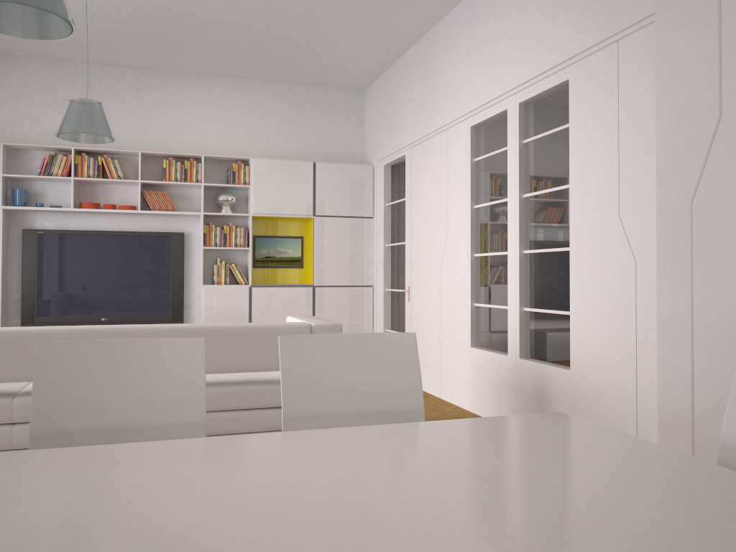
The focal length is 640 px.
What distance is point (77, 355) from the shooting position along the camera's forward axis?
6.14 feet

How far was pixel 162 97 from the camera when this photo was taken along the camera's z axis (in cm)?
739

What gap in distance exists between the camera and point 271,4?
5590mm

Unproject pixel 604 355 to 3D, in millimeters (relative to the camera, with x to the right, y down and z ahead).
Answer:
(1367, 537, 3689)

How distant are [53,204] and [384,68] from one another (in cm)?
396

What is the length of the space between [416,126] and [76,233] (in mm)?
3841

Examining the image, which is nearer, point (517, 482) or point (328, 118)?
point (517, 482)

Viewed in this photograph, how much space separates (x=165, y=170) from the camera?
23.2 ft

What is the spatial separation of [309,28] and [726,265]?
15.1 feet

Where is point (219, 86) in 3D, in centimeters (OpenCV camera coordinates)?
(-177, -210, 760)

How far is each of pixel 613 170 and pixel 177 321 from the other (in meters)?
5.22

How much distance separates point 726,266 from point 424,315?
3697 mm

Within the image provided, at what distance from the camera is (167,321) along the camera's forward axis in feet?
23.7

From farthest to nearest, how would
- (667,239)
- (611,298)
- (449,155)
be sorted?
(449,155), (611,298), (667,239)

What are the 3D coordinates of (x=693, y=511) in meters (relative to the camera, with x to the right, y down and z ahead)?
(0.55, 0.42, 1.08)

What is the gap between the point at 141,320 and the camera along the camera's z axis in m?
7.12

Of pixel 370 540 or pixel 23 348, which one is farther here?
pixel 23 348

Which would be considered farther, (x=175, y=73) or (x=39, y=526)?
(x=175, y=73)

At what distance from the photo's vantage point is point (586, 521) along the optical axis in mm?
1033

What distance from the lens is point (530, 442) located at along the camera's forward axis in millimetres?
1526

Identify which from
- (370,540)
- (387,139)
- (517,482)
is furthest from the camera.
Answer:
(387,139)

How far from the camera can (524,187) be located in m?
4.61

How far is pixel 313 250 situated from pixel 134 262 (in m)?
2.01
